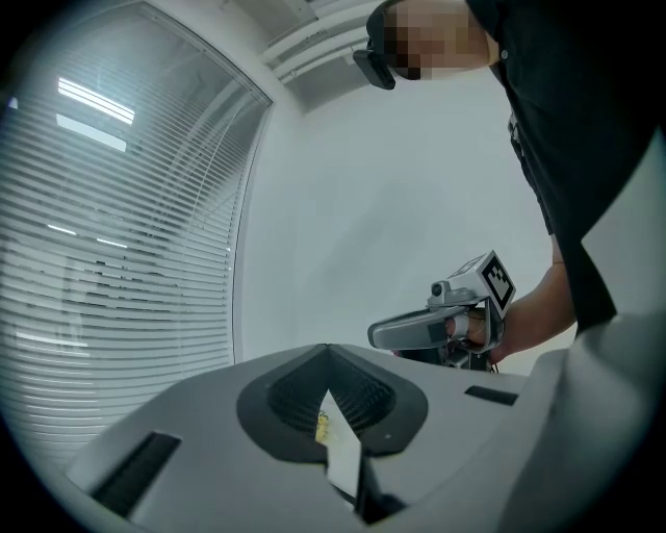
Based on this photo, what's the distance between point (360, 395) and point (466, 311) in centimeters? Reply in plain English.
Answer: Estimated: 14.9 centimeters.
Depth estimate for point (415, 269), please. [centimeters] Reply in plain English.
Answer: The camera is 46.5 centimeters from point (415, 269).
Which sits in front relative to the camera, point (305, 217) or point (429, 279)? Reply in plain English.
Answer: Point (429, 279) is nearer the lens.
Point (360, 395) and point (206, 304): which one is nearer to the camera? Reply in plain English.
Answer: I'd say point (360, 395).
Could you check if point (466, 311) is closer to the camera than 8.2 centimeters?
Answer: No
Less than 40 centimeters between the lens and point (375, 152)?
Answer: No
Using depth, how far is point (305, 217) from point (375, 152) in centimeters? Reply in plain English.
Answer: Approximately 41.4 centimeters.
